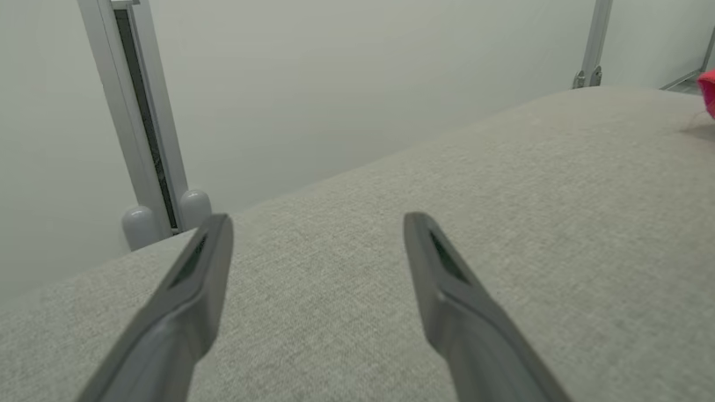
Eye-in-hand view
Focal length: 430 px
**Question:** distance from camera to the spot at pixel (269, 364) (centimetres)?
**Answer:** 15.9

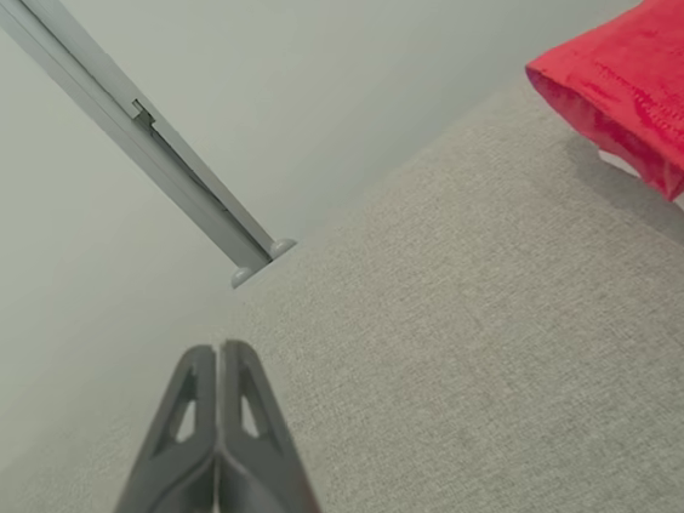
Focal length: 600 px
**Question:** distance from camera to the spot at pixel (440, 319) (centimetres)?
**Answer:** 31.2

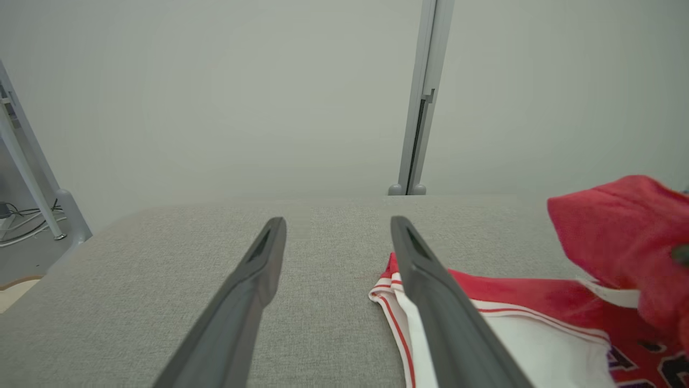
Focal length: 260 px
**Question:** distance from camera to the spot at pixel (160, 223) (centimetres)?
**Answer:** 37.2

